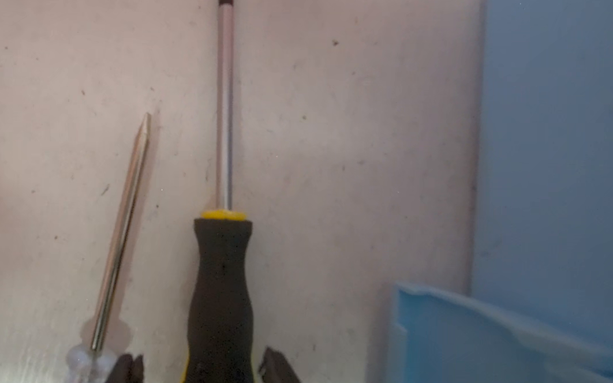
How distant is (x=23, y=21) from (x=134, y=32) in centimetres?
3.8

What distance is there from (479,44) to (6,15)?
0.159m

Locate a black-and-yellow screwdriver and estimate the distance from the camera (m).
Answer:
(219, 288), 0.110 m

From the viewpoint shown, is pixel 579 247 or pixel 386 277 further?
pixel 386 277

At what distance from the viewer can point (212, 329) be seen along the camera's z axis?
10.8cm

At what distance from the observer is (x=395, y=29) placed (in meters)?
0.138

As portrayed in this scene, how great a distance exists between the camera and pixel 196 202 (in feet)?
0.400

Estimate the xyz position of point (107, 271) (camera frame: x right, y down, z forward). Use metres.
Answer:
(-0.063, 0.025, 0.115)

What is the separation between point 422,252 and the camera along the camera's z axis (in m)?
0.140

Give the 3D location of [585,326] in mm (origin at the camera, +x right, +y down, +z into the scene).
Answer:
(52, 24, 99)

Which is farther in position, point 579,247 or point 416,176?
point 416,176

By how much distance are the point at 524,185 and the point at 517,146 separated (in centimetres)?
1.1

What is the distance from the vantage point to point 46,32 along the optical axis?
0.108 metres

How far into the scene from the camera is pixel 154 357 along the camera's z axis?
0.119 metres

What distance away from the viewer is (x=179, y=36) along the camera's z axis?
120 mm

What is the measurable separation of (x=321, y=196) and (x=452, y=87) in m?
0.055

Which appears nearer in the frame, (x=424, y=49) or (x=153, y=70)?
(x=153, y=70)

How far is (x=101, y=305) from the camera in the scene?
114 mm
